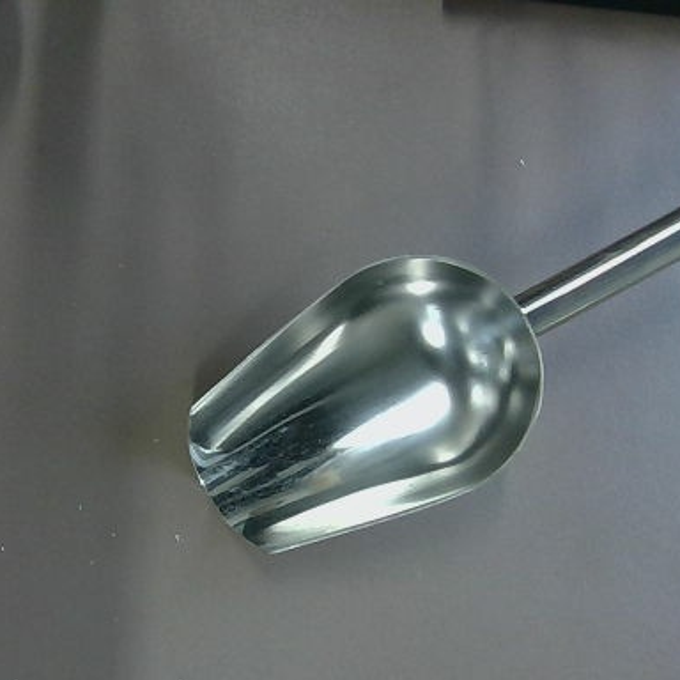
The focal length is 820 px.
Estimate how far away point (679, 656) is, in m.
0.360
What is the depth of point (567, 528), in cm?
35.9
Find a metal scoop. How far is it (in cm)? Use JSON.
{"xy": [394, 397], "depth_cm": 32.9}
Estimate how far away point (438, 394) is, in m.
0.329
